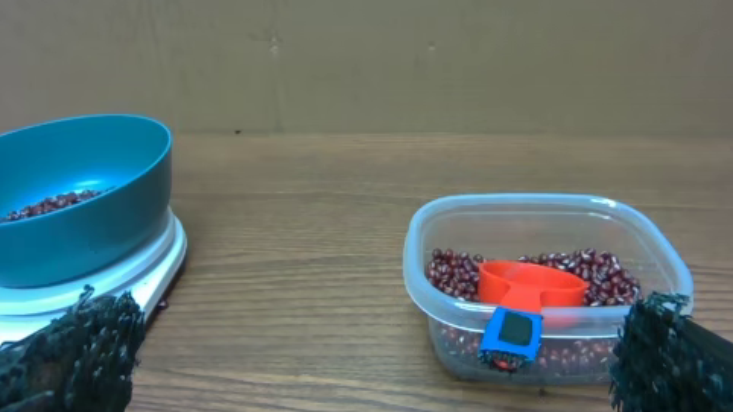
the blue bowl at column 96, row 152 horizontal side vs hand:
Left.
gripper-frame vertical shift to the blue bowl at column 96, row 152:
11.5 centimetres down.
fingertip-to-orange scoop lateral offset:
7.7 centimetres to the right.
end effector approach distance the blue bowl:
31.3 centimetres.
